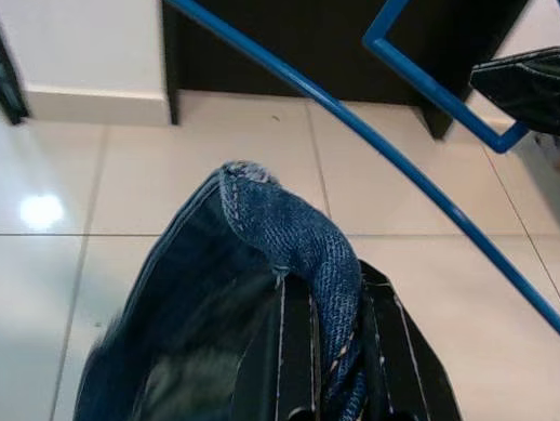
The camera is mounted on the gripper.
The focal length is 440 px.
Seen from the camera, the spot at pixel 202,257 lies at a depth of 5.6 inches.
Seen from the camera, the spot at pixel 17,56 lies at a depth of 38.0 inches.
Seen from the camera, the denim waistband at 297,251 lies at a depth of 3.7 inches.
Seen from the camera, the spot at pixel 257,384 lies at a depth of 2.8 inches.
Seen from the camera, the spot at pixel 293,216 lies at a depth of 4.0 inches.
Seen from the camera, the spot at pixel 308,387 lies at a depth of 2.7 inches.
